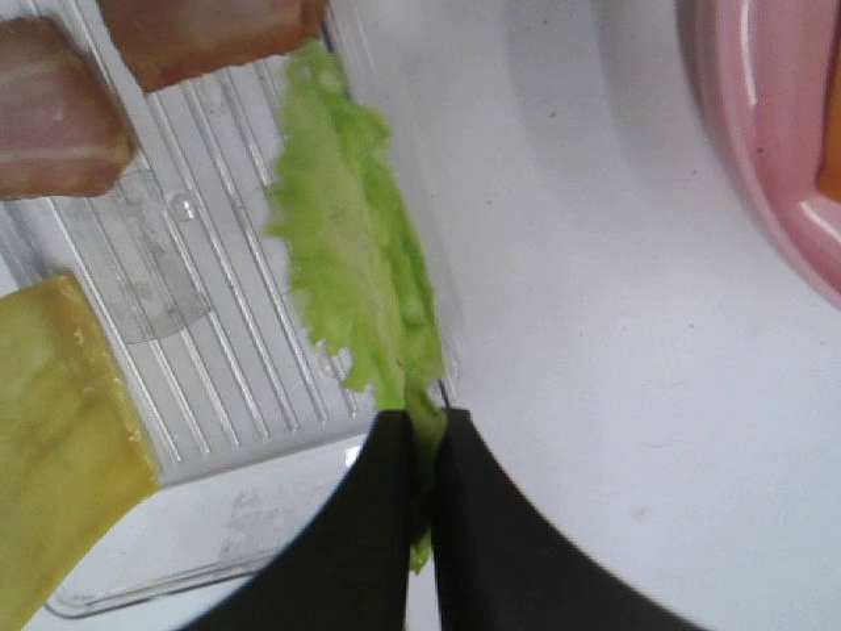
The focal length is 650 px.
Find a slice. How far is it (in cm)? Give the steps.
Pixel: (171, 42)
Endpoints: (116, 46), (298, 46)
Span in pixels = 298 - 116 = 182 px
Real span ≈ 4.8 cm
Depth = focal length · real span / span in pixels = 650 · 4.8 / 182 = 17.1 cm
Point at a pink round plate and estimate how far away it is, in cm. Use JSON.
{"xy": [766, 51], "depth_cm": 17.9}
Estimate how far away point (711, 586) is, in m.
0.255
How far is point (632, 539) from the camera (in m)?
0.248
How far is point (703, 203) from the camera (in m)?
0.205
